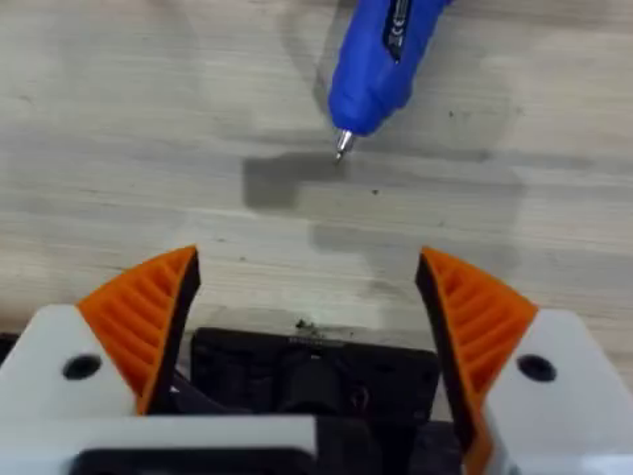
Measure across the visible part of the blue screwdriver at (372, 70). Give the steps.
Real size: about 4.7 cm
Endpoints: (338, 56), (412, 87)
Size in pixels = sqrt((412 - 338)^2 + (87 - 56)^2) = 80 px
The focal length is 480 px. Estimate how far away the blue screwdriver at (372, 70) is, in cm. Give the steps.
Distance from the camera = focal length * real size / size in pixels = 480 * 4.7 / 80 = 28.2 cm
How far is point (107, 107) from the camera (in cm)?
33.2
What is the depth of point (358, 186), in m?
0.345
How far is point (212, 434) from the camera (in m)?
0.094
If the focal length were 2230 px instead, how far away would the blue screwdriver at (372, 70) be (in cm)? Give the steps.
Distance from the camera = focal length * real size / size in pixels = 2230 * 4.7 / 80 = 131.0 cm
